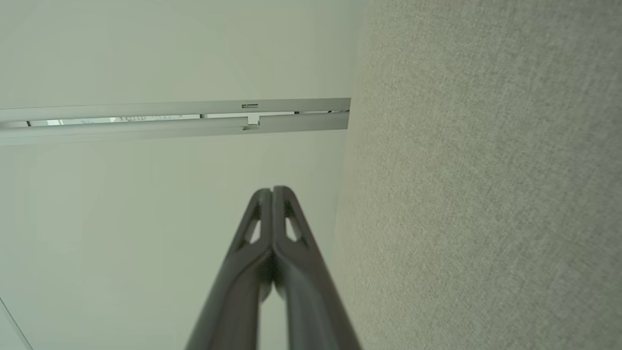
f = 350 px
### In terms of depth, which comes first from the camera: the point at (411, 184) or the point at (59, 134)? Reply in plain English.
Comparing how far the point at (411, 184) and the point at (59, 134) are from the camera, the nearer is the point at (411, 184).

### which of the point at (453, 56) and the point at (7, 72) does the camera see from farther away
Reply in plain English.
Comparing the point at (453, 56) with the point at (7, 72), the object at greater depth is the point at (7, 72).

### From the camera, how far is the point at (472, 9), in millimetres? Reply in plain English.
From where the picture was taken, the point at (472, 9) is about 197 mm away.

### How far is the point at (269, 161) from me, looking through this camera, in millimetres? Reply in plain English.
The z-distance from the camera to the point at (269, 161) is 789 mm.

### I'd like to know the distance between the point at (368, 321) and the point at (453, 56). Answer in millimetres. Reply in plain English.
In the real scene, the point at (368, 321) and the point at (453, 56) are separated by 280 mm, point to point.

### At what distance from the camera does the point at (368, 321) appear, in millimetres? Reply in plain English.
The point at (368, 321) is at a depth of 380 mm.

